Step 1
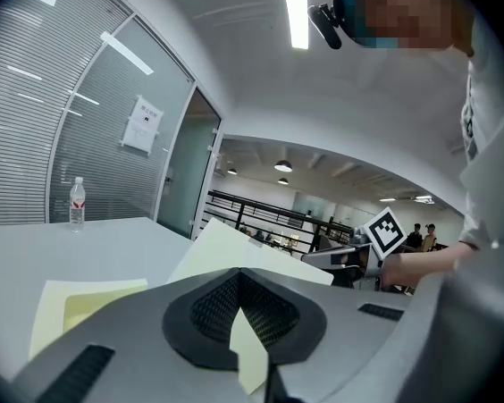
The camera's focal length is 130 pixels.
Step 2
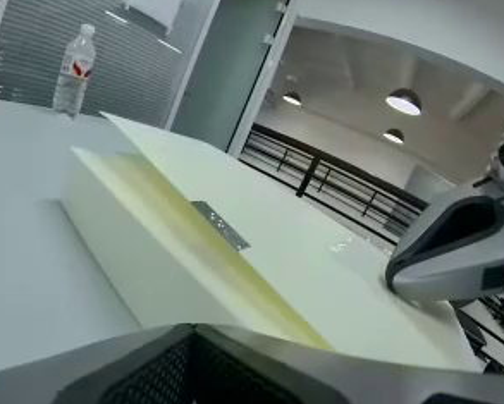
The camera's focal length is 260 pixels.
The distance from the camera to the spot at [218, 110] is 7.7 ft.
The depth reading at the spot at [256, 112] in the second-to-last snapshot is 7.1 ft.
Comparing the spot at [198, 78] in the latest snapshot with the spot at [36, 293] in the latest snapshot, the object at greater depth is the spot at [198, 78] in the latest snapshot.
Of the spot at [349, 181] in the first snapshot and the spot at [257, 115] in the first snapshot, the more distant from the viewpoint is the spot at [349, 181] in the first snapshot.
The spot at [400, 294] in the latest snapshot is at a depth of 0.6 ft.
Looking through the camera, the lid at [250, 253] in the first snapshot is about 0.8 ft away.
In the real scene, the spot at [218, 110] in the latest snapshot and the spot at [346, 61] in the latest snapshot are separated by 10.2 ft, point to point.
